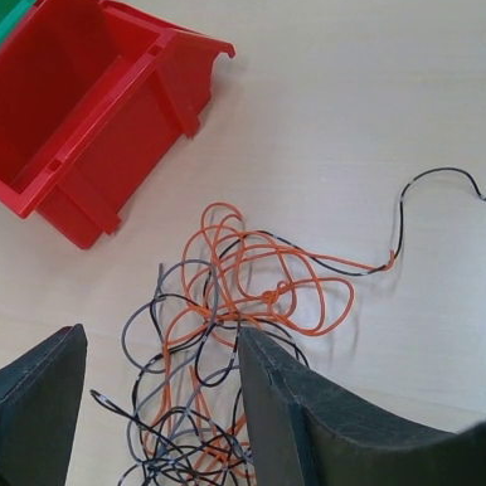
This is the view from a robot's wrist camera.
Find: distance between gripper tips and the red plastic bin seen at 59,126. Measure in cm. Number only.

30.5

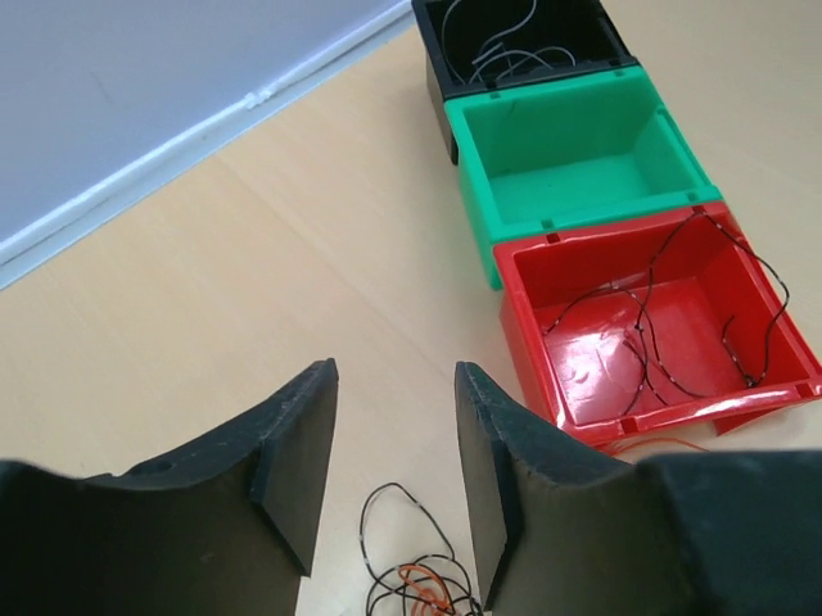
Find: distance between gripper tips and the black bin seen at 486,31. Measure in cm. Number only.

37.2

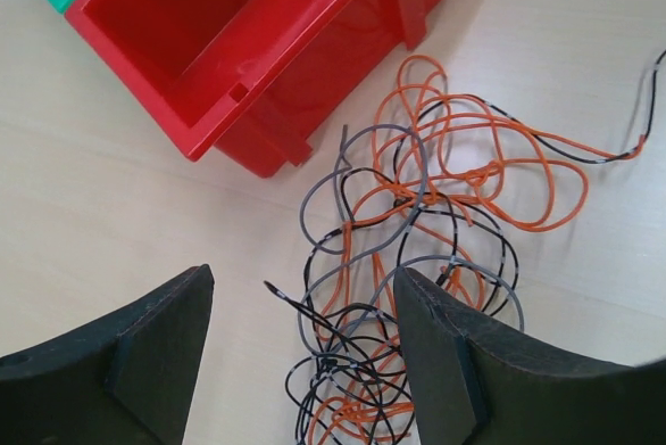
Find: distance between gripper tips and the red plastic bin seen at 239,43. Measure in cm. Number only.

19.1

